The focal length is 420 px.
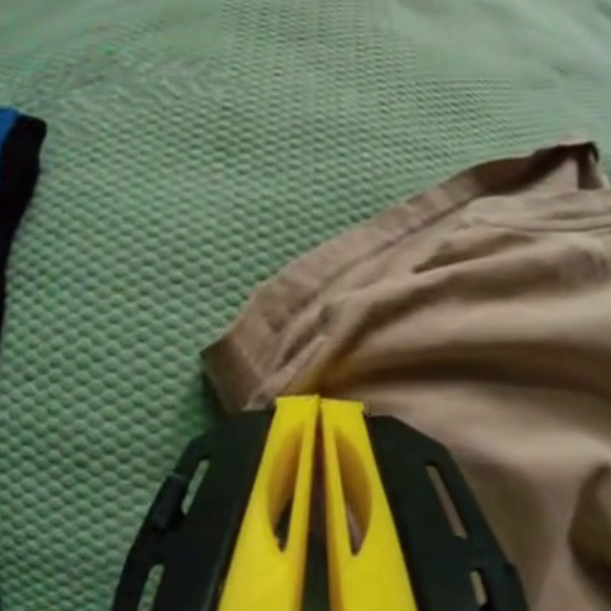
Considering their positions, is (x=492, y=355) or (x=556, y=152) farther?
(x=556, y=152)

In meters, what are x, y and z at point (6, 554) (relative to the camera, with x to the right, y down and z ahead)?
(-0.167, 0.121, 0.168)

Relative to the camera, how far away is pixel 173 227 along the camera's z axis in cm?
23.7

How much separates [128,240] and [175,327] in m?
0.059

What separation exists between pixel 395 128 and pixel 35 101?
0.834ft

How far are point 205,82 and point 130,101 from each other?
0.052 metres

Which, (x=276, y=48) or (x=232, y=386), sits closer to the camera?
(x=232, y=386)

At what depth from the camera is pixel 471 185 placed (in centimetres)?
28.2

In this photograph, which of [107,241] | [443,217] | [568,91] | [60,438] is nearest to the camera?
[60,438]

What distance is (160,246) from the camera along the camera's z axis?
0.233 metres

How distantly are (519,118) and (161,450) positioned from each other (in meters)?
0.373

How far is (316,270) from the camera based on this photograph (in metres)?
0.239

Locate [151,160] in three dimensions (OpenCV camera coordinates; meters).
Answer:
(-0.094, -0.093, 0.253)

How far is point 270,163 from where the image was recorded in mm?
264

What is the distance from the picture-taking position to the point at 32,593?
0.166 meters

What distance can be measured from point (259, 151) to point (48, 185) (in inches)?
5.14

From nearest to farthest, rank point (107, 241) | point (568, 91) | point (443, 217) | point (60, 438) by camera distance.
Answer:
point (60, 438)
point (107, 241)
point (443, 217)
point (568, 91)

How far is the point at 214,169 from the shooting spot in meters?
0.258

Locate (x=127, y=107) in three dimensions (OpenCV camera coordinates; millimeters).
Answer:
(-117, -138, 263)

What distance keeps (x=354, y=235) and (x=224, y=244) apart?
7.5 centimetres

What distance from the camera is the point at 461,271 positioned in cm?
23.4

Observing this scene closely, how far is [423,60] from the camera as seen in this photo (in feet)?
1.077
